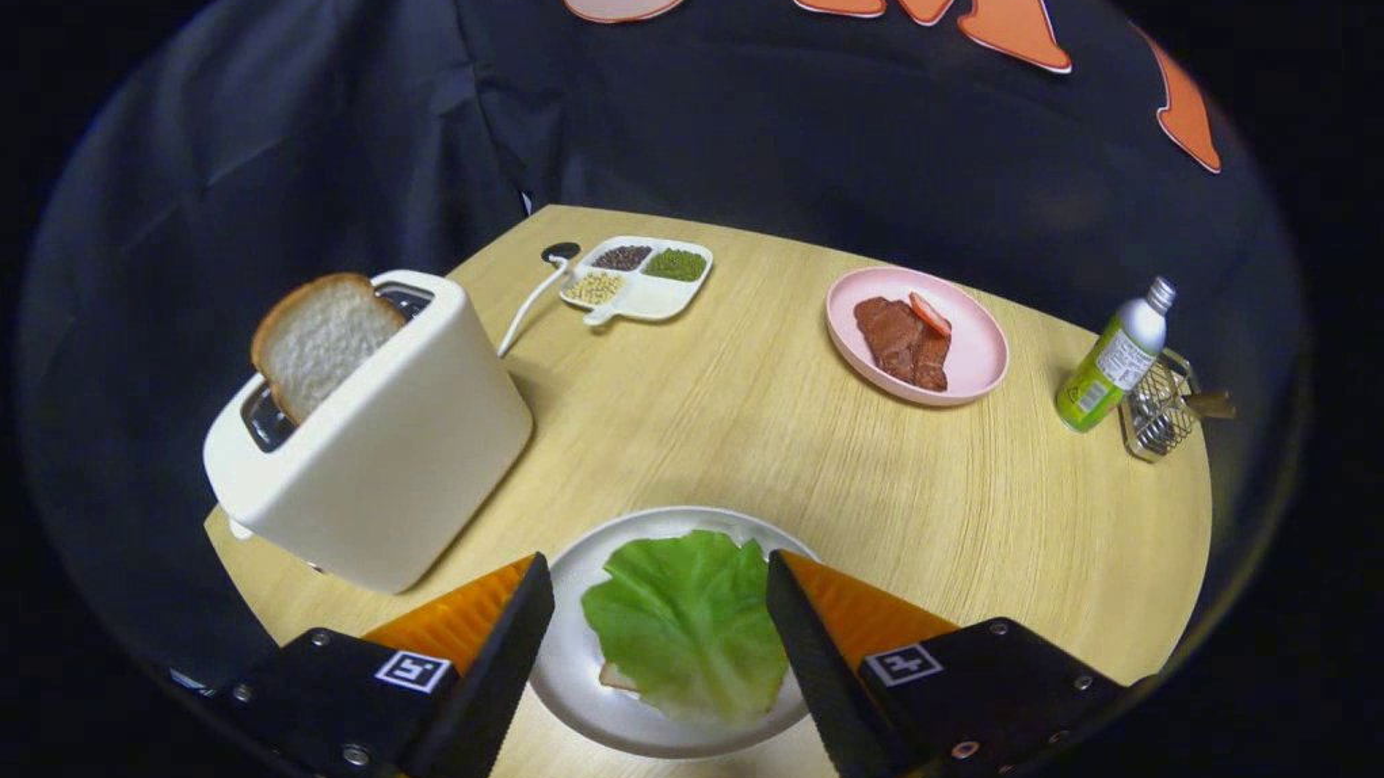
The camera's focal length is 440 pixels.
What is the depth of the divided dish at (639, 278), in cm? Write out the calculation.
Actual span ≈ 17.3 cm
Opposite edges: (562, 285), (709, 273)
Apparent span = √((709 − 562)² + (285 − 273)²) = 147 px
Depth = focal length × actual span / apparent span = 440 × 17.3 / 147 = 51.8 cm
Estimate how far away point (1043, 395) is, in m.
0.339
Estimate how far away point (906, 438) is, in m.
0.336
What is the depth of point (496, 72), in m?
0.670
